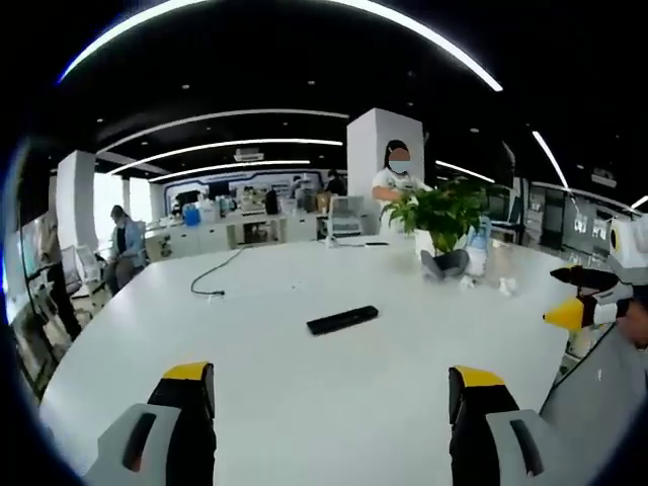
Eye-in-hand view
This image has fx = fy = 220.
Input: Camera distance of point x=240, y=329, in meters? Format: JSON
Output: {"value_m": 0.39}
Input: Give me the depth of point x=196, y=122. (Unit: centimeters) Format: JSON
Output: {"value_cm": 277}
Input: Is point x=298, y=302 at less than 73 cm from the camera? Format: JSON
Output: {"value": true}
